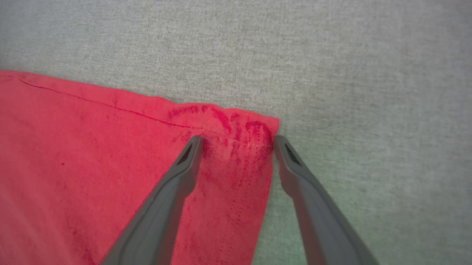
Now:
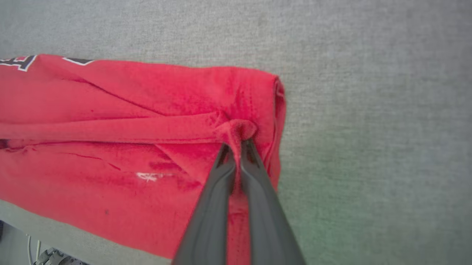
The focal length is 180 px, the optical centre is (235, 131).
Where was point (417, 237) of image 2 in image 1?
out of view
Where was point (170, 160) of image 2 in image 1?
out of view
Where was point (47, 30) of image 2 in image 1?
out of view
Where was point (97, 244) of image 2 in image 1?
out of view
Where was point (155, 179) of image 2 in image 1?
out of view
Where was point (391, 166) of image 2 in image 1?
out of view
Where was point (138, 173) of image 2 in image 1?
out of view
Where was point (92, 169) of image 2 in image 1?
out of view
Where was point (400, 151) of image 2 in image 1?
out of view
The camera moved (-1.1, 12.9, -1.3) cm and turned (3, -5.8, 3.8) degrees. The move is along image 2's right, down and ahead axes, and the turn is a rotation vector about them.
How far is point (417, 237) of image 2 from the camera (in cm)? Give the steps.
Match in image 1: out of view, so can't triangulate
Depth ≈ 8.5 cm
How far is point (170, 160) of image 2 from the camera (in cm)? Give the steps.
Match in image 1: out of view, so can't triangulate
Depth ≈ 11.7 cm
